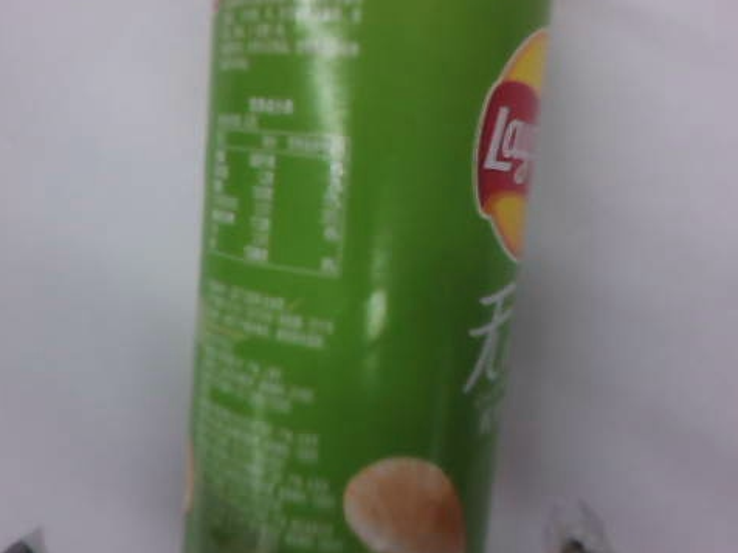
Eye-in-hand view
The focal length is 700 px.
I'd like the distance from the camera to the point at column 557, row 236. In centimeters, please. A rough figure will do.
approximately 18 cm
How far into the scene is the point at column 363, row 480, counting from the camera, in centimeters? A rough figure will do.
approximately 10 cm
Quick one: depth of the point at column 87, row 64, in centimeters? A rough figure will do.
approximately 19 cm
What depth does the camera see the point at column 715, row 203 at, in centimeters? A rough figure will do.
approximately 18 cm
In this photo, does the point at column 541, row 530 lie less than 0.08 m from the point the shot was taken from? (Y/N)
N
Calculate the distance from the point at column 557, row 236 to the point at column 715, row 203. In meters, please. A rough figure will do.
approximately 0.04 m
